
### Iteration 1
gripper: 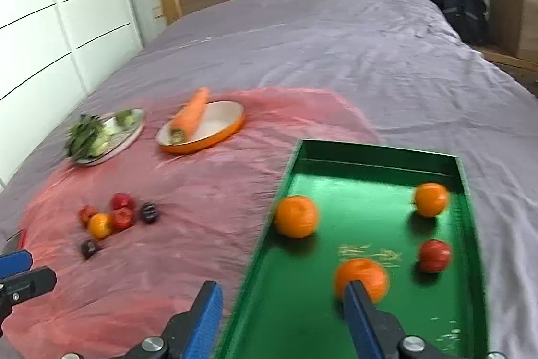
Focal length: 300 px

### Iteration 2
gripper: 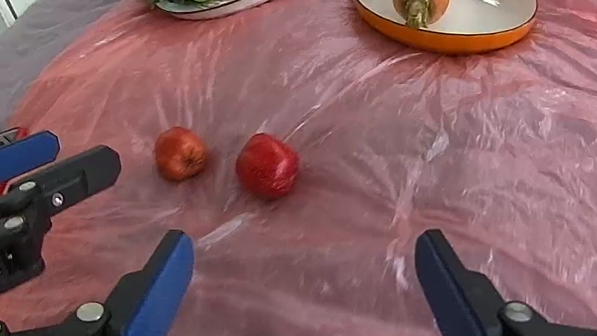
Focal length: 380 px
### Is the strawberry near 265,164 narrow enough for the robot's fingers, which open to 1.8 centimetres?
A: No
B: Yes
A

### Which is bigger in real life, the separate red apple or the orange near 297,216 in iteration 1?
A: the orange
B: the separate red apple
A

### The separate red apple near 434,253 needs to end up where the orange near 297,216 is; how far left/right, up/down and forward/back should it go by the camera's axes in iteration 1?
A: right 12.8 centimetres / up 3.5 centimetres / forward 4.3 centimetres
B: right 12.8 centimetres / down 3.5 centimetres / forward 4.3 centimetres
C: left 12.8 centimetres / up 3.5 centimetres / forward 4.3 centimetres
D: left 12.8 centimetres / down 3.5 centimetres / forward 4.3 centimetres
C

